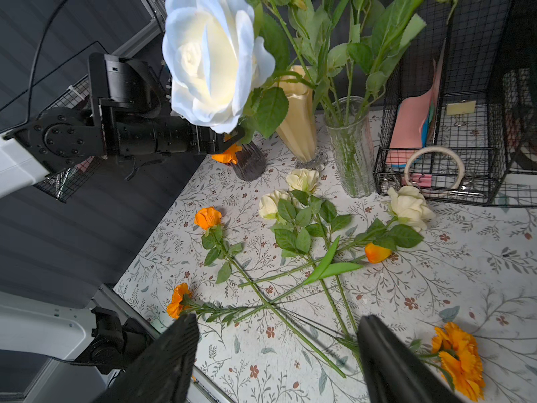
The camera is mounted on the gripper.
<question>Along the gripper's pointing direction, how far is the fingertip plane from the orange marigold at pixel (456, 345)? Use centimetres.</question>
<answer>12.4</answer>
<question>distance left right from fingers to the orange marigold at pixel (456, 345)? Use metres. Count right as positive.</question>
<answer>+0.231</answer>
